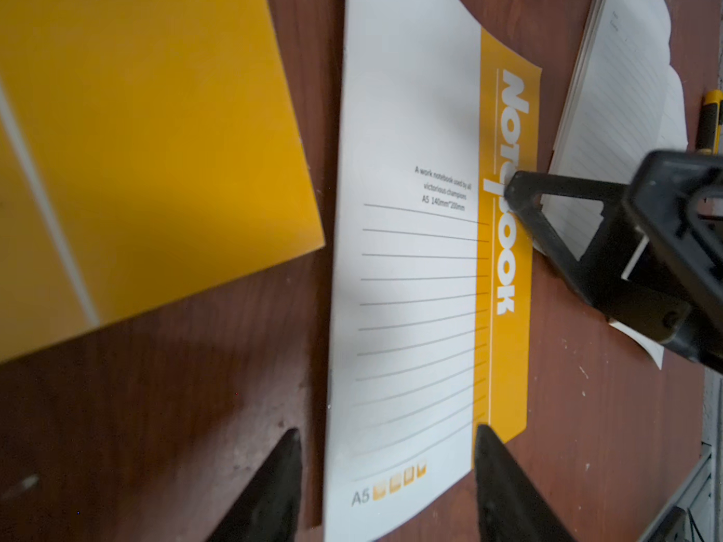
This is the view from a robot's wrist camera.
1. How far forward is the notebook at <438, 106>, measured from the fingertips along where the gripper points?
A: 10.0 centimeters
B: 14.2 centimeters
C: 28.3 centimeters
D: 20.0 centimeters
A
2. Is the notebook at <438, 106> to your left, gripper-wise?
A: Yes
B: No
B
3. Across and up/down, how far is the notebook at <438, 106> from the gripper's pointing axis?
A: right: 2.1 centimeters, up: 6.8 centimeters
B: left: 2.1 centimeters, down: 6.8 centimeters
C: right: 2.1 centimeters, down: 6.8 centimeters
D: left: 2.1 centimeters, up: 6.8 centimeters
A
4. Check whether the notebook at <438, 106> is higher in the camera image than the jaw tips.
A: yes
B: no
A
